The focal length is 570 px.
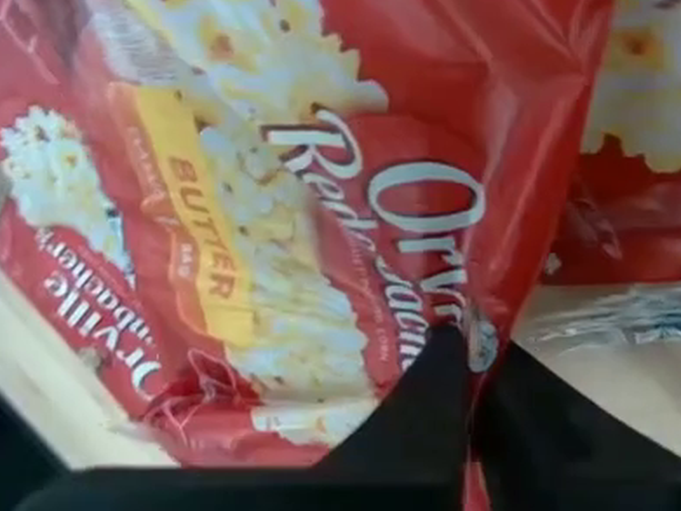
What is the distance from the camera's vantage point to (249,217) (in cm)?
13.4

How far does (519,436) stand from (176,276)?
11.0 centimetres

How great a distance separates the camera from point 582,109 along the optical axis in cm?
8.0

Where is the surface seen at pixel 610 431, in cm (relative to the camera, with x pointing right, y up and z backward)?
(3.1, -2.0, -6.1)

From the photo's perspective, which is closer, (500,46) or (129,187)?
(500,46)

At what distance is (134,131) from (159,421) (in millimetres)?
88

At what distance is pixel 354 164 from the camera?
10.5 cm

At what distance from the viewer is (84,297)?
19.3 centimetres

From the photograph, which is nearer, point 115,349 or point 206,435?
point 206,435

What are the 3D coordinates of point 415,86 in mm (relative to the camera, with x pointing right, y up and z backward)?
(13, 28, -92)

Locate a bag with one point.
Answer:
(303, 194)

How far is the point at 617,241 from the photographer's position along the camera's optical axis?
0.091 meters

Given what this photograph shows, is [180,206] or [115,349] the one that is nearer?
[180,206]

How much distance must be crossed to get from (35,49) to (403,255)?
113mm

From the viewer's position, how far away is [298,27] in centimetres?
10.1

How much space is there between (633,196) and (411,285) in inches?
1.71

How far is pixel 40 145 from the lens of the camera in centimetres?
17.2

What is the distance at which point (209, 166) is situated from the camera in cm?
13.2
